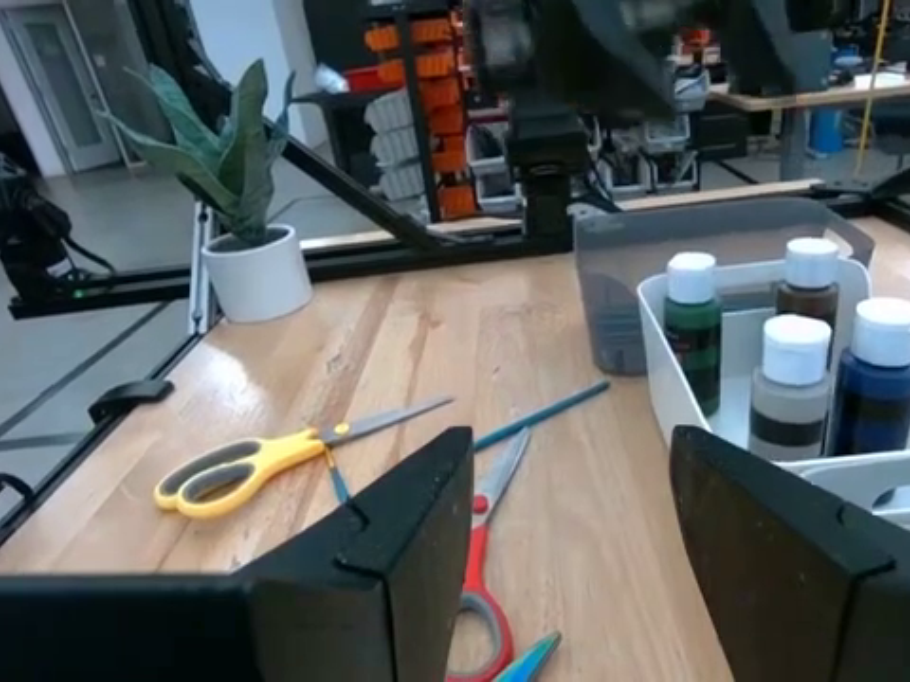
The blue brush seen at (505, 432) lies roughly 29 cm from the fingertips.
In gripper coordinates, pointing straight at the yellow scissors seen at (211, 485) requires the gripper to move down.
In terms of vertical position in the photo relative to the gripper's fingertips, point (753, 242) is further up.
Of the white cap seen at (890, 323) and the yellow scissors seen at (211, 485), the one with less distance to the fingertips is the white cap.
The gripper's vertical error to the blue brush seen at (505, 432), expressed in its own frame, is 14 cm down.
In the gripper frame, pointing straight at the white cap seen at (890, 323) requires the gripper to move down.
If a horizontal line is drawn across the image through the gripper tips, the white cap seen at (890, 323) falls above it.
